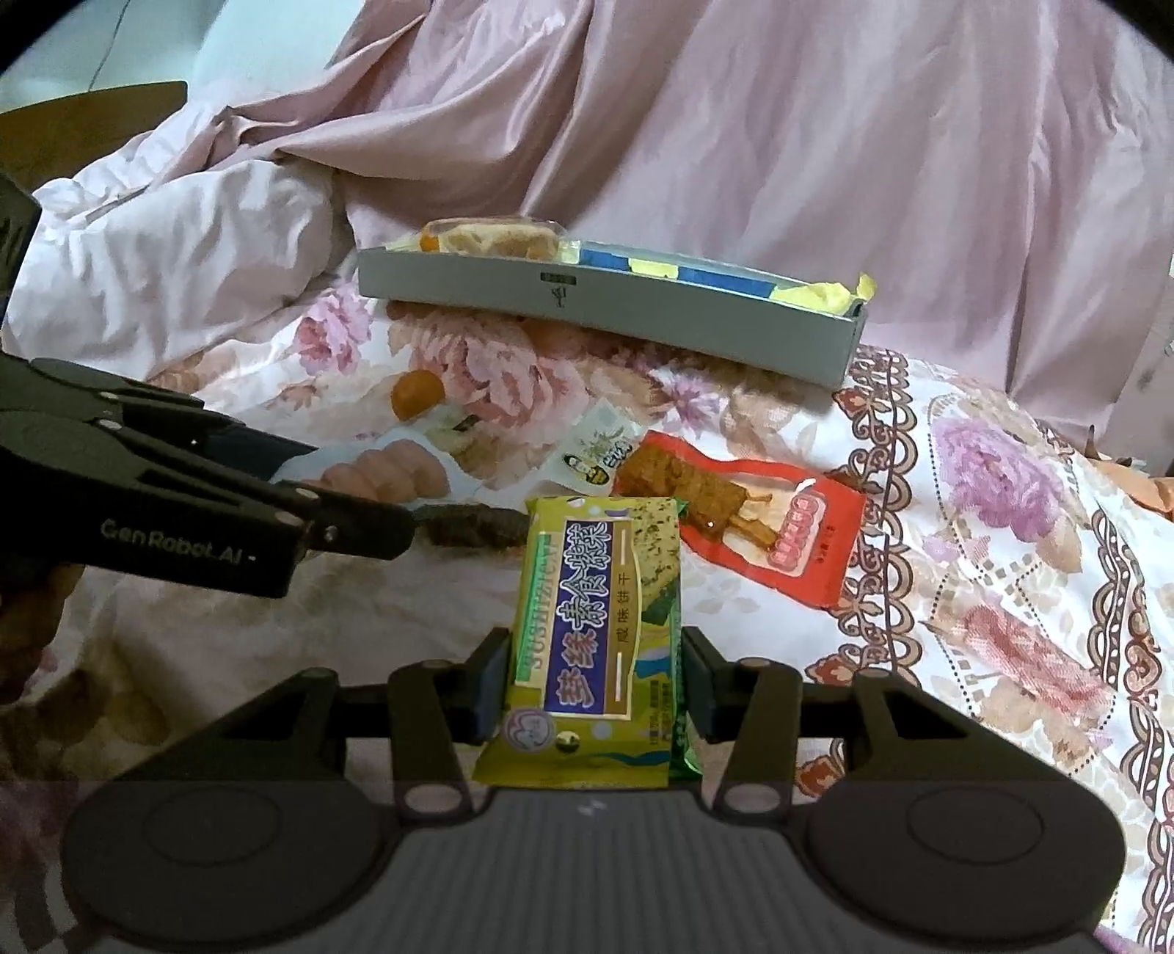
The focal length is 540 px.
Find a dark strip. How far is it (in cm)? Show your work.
Position in the image: (478, 525)
Opposite edges: (466, 548), (469, 504)
Size in pixels = sqrt((469 - 466)^2 + (548 - 504)^2) = 44 px
True size ≈ 2.0 cm
Depth = focal length * true size / size in pixels = 540 * 2.0 / 44 = 24.5 cm
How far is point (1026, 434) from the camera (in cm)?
26.0
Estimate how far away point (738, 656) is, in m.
0.204
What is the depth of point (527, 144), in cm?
47.9
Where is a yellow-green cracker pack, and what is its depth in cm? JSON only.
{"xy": [599, 630], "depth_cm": 13.7}
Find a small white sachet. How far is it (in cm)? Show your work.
Position in the image: (599, 456)
Opposite edges: (566, 437), (617, 468)
Size in pixels = sqrt((617 - 566)^2 + (468 - 437)^2) = 60 px
True size ≈ 3.4 cm
Depth = focal length * true size / size in pixels = 540 * 3.4 / 60 = 30.6 cm
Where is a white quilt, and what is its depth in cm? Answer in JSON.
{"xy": [169, 249], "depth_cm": 30.9}
